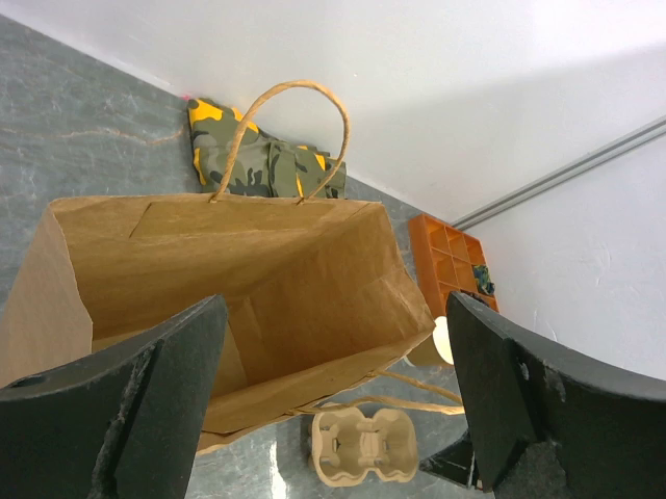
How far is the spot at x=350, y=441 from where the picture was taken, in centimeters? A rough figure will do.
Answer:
~59 cm
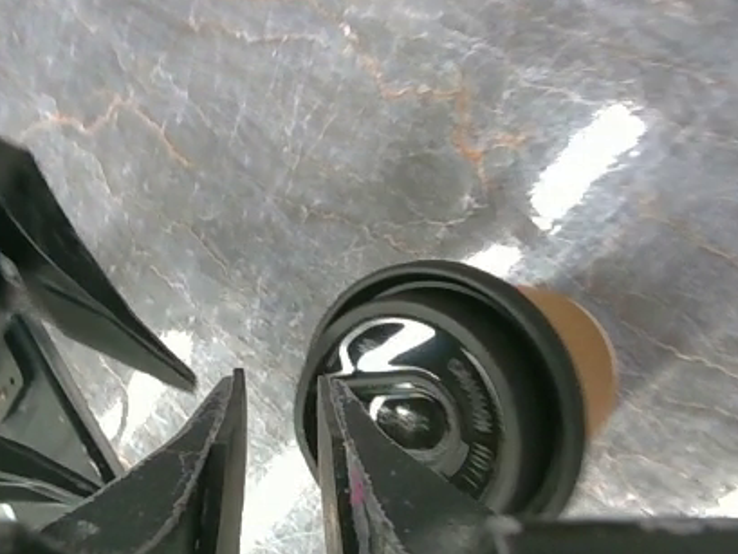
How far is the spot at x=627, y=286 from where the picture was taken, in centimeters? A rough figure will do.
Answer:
~26 cm
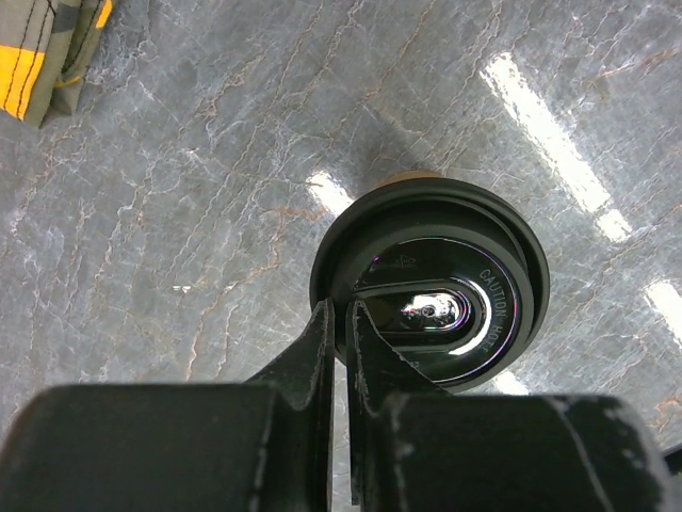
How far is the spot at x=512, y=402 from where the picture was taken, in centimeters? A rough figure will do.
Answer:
~3 cm
